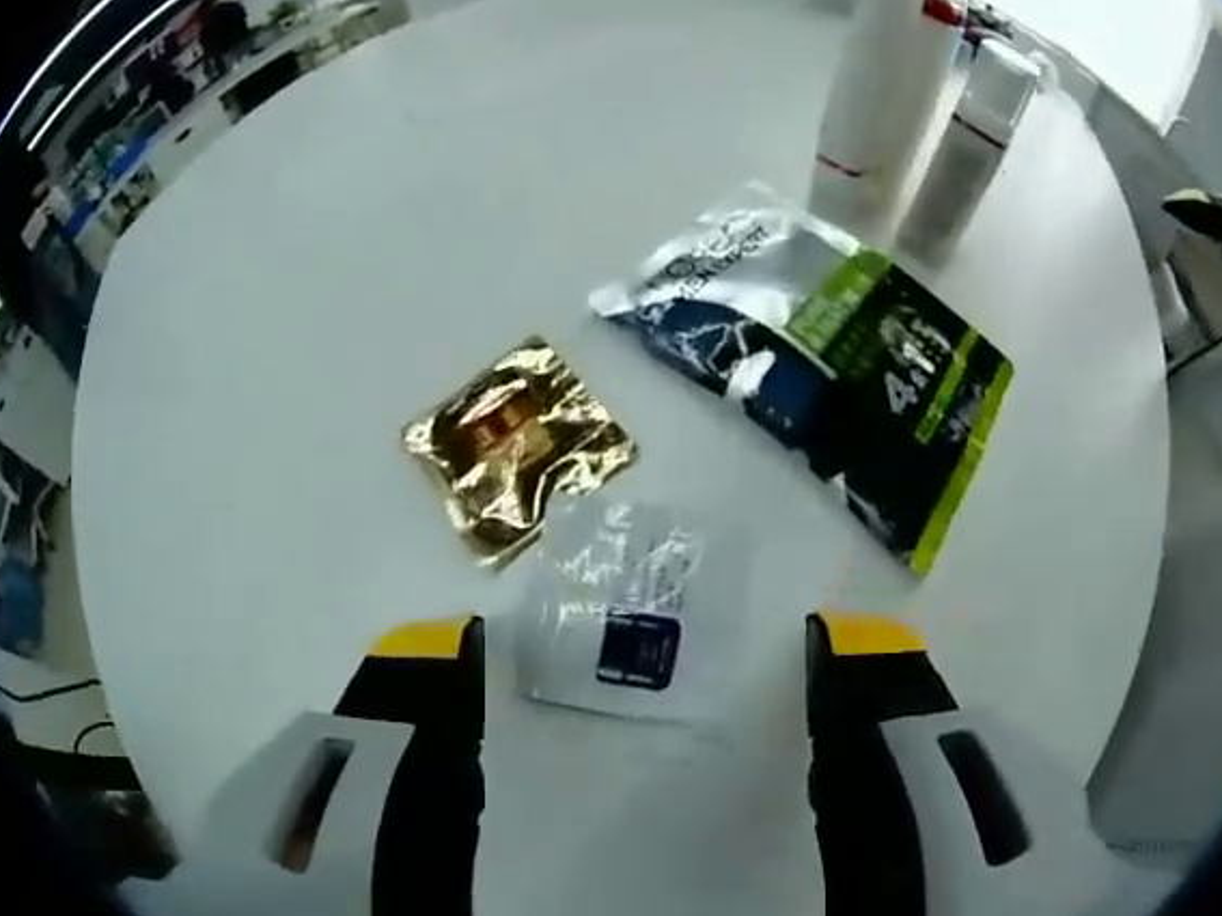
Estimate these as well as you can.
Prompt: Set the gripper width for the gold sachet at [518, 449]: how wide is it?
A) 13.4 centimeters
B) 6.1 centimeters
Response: B

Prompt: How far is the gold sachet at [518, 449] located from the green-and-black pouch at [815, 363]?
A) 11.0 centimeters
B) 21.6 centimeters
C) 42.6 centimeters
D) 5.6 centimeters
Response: A

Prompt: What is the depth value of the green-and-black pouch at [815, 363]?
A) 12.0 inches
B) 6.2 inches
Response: B

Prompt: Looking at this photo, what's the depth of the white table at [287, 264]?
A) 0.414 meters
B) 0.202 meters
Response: B

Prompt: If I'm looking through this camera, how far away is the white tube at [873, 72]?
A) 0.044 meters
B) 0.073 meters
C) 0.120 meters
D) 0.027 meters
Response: C

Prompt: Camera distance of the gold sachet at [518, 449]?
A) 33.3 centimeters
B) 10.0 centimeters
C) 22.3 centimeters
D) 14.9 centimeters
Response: D

